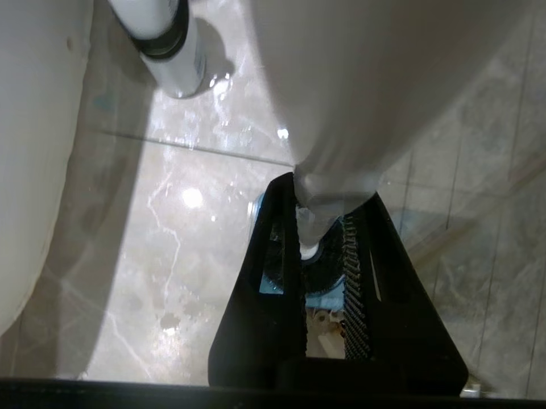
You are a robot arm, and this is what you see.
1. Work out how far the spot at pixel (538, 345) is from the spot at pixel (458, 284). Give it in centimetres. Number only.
15.8
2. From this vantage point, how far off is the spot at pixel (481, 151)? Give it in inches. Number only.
20.3
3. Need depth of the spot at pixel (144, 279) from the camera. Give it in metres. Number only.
0.484
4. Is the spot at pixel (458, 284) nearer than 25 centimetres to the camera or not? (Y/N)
N
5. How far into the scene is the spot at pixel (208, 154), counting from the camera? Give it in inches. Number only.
19.3
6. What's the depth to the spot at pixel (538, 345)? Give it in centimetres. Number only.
52.6
